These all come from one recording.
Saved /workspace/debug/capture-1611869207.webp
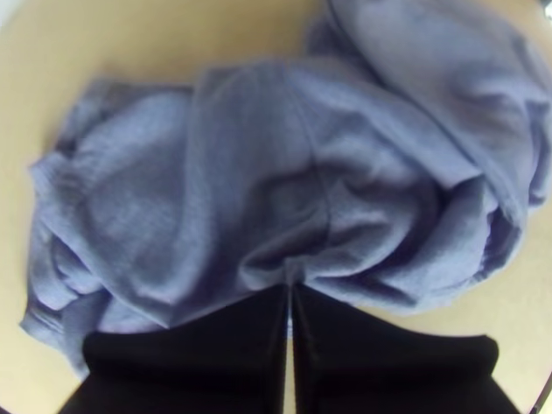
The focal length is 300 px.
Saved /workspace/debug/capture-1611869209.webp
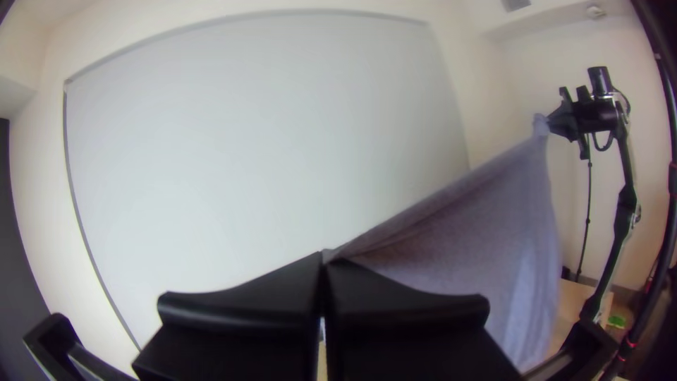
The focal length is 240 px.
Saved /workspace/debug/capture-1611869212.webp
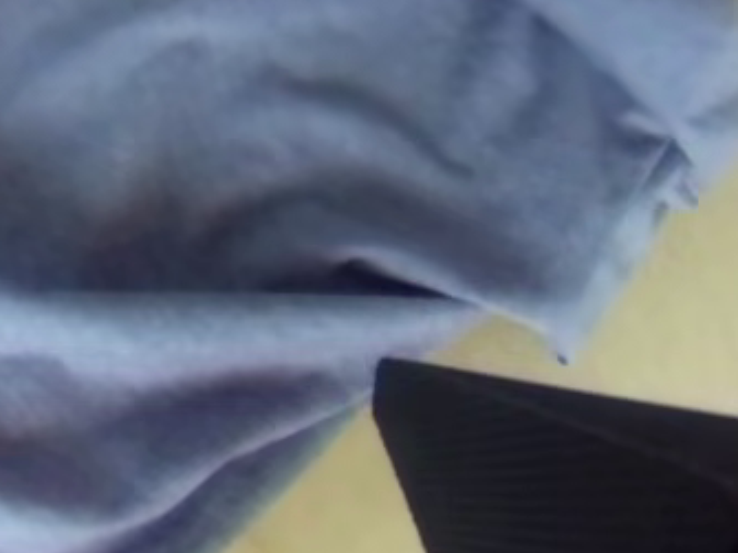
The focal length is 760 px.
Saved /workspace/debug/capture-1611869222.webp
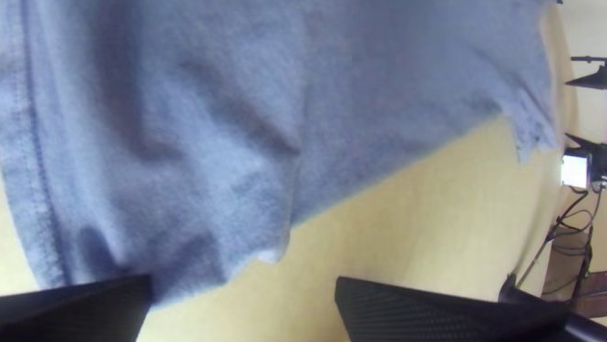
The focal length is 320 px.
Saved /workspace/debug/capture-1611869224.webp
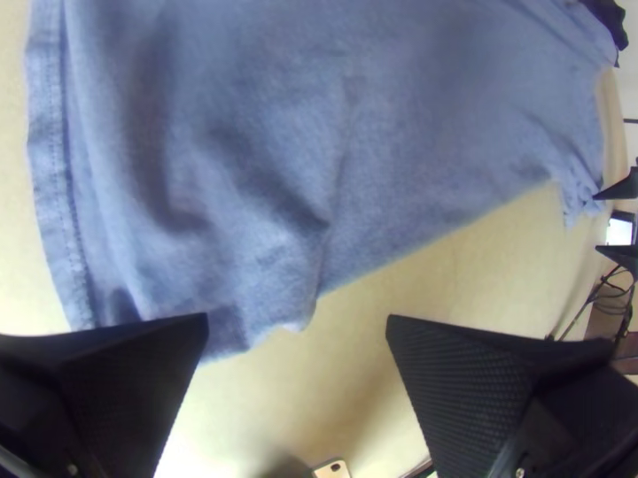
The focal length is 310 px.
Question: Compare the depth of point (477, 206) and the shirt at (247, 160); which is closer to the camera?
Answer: the shirt at (247, 160)

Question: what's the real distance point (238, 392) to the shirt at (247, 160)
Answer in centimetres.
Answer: 12.0 cm

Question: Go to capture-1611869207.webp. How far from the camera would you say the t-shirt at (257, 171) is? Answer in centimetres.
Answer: 13.3 cm

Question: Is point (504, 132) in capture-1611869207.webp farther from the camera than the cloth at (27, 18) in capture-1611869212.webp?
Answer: no

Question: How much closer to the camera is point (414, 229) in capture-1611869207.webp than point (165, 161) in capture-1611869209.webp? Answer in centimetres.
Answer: 59.5 cm

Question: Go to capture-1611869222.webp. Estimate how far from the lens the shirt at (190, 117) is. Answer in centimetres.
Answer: 12.1 cm

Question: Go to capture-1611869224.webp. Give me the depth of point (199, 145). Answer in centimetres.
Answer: 11.8 cm

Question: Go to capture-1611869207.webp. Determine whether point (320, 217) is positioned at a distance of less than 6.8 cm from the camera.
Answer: no

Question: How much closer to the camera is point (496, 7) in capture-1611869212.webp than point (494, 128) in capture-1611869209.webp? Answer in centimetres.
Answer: 77.6 cm

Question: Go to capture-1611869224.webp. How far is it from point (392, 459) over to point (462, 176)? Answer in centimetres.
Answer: 24.3 cm

